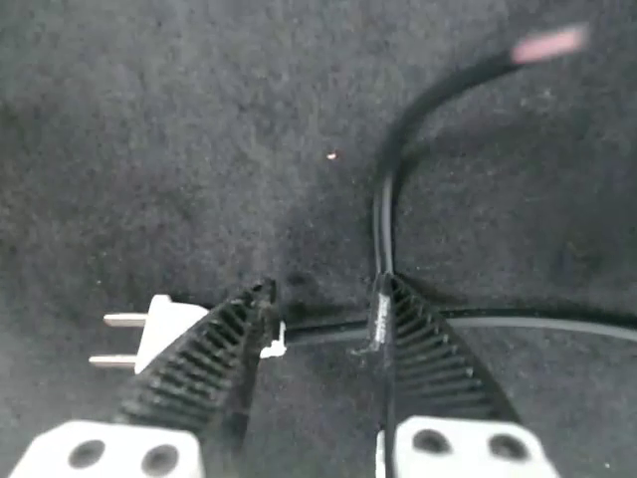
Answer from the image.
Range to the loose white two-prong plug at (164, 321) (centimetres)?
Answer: The loose white two-prong plug at (164, 321) sits about 13.7 cm away.
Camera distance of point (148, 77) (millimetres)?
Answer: Estimated at 112 mm.
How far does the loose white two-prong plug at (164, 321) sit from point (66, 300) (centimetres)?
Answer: Looks like 3.2 cm.
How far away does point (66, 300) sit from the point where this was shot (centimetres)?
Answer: Somewhere near 14.1 cm.
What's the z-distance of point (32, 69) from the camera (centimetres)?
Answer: It's roughly 11.4 cm from the lens.
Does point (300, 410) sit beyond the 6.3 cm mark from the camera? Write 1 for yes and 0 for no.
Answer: 1
